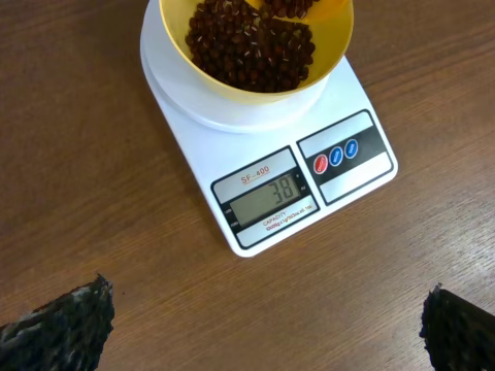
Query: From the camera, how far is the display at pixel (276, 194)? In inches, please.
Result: 10.1 inches
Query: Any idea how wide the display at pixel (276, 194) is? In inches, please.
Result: 0.8 inches
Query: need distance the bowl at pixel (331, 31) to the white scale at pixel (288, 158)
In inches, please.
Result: 3.7 inches
